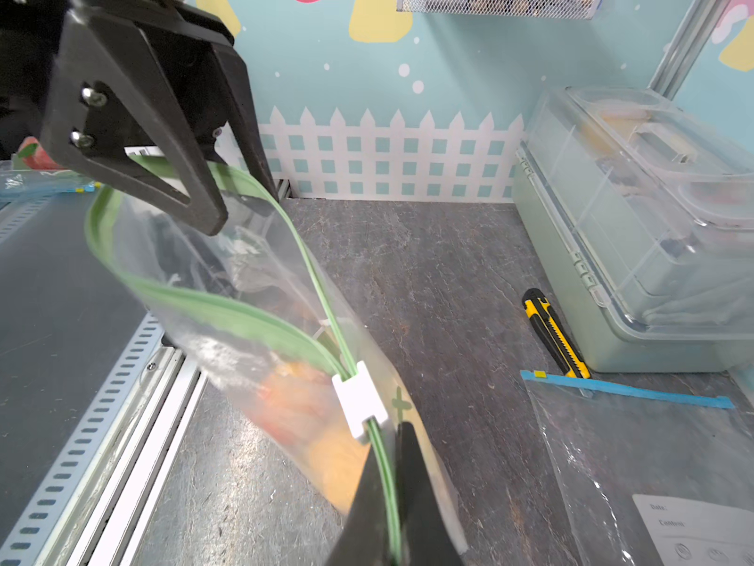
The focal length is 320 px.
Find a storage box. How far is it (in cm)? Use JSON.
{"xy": [705, 252], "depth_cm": 28.9}
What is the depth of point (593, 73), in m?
0.58
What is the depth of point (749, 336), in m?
0.34
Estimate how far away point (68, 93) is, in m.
0.12
